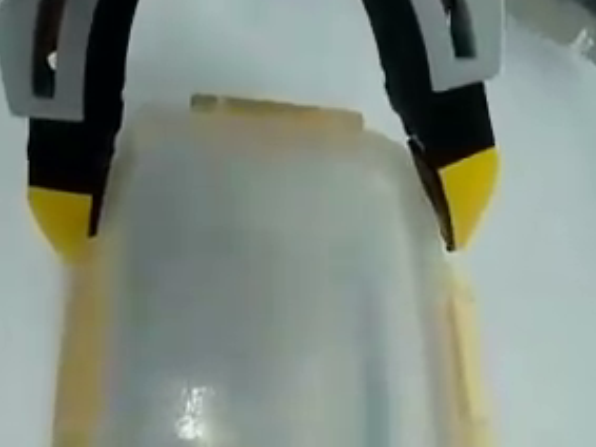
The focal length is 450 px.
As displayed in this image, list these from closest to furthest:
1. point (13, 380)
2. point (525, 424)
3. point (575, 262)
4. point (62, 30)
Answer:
point (62, 30), point (13, 380), point (525, 424), point (575, 262)

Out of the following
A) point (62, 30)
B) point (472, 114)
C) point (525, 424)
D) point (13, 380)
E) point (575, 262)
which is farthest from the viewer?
point (575, 262)

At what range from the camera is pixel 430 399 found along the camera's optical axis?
6.09 inches

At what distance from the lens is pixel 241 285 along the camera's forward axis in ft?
0.523

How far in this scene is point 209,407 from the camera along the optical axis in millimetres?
136

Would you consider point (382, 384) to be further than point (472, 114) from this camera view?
Yes

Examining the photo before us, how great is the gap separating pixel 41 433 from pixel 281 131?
0.538 ft

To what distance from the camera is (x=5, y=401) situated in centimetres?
14.3

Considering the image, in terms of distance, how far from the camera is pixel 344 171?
0.194 m

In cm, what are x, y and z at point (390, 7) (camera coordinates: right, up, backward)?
(2.5, 5.8, -10.6)

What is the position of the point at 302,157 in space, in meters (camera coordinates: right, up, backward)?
(0.002, 0.029, -0.192)

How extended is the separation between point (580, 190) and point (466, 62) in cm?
27.4

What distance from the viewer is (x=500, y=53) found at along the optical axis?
4.24 inches

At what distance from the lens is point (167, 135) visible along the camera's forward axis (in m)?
0.185

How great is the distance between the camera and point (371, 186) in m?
0.194

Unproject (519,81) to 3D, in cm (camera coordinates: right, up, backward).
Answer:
(20.9, 14.7, -37.5)

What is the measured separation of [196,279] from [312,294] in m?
0.043

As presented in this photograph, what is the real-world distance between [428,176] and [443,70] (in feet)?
0.121

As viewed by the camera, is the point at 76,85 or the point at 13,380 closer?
the point at 76,85

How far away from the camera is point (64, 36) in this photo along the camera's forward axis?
9.7cm

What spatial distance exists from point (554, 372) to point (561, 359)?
0.011m

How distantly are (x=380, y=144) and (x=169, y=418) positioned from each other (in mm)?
150

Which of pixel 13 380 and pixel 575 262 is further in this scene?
pixel 575 262
